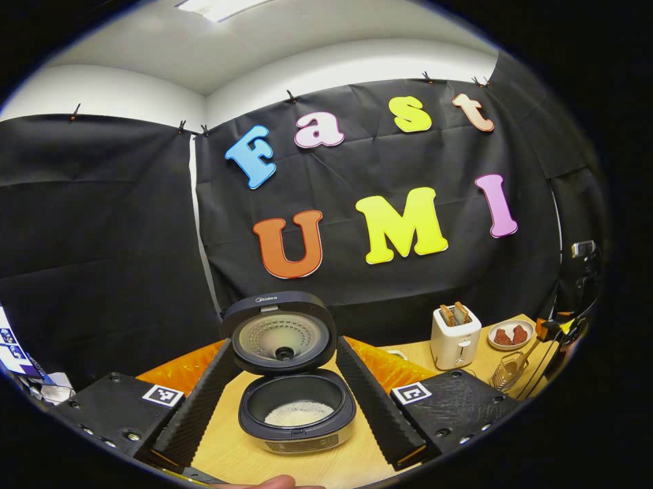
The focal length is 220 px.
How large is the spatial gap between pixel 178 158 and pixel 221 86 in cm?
145.1

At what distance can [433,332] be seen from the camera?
1.874 feet

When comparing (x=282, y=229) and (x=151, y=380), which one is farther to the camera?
(x=282, y=229)

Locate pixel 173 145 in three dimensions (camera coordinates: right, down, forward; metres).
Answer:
(-0.761, -0.593, 0.809)

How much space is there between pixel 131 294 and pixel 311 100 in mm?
1289

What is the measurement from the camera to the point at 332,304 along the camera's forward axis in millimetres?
825

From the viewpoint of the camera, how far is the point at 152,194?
0.708 m

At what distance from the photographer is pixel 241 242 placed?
95.1 centimetres

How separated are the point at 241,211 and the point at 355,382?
97.8 cm

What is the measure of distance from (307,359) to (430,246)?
2.022 ft

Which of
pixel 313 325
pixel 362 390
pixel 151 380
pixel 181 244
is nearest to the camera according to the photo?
pixel 151 380

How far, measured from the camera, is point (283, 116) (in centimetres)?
90.8

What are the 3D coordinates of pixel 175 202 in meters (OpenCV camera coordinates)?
(-0.698, -0.230, 0.827)

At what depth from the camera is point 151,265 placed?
2.214 ft

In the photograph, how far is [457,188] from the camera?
72.6 centimetres

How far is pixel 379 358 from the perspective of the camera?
0.388ft

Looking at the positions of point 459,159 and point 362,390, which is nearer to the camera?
point 362,390
